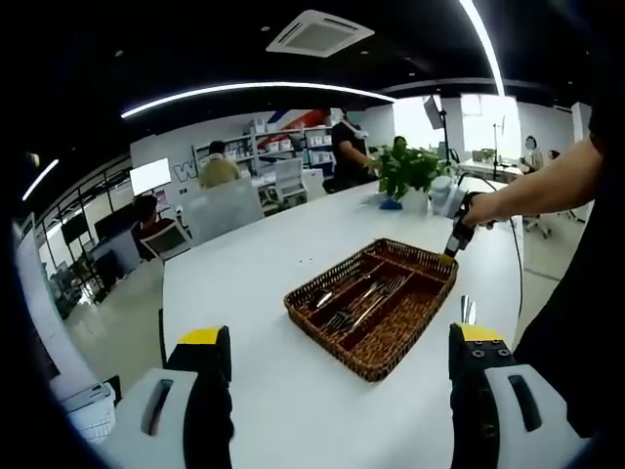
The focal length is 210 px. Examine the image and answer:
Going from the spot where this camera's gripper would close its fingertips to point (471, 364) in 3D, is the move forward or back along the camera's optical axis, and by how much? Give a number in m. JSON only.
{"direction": "back", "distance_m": 0.062}

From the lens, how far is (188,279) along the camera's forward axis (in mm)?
617

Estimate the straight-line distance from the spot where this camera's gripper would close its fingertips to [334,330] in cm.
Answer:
28.3

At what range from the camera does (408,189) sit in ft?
2.807

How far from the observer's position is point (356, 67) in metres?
3.375

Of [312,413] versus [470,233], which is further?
[470,233]

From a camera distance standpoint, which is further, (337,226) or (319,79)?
(319,79)

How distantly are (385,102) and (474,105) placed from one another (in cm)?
271.0

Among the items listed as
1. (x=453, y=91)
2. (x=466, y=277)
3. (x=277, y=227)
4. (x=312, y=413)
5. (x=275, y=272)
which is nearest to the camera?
(x=312, y=413)

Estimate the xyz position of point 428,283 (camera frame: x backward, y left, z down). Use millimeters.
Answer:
(-424, -217, 97)

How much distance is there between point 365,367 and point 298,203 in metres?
2.932

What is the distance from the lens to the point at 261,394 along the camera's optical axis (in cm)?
25.8

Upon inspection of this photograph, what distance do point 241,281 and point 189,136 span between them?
17.161ft

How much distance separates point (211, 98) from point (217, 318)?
501.0 cm

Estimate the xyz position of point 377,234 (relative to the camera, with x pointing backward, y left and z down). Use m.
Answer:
(-0.757, -0.168, -0.025)

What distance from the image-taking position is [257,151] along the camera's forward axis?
181.63 inches

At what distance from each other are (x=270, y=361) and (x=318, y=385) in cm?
10.5

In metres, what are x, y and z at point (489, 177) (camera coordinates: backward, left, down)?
(-2.472, -2.514, -1.013)

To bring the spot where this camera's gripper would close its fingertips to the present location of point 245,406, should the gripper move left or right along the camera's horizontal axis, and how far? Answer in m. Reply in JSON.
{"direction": "left", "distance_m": 0.139}

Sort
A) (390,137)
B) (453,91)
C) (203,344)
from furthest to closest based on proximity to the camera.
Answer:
(390,137)
(453,91)
(203,344)

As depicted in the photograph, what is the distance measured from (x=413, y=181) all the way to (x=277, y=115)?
5219mm

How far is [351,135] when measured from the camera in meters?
1.492

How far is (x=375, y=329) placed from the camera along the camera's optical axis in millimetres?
367

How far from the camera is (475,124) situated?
11.437 ft

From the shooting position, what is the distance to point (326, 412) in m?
0.227

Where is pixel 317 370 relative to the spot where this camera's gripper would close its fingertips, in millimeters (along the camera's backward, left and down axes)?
(-177, 22, 171)
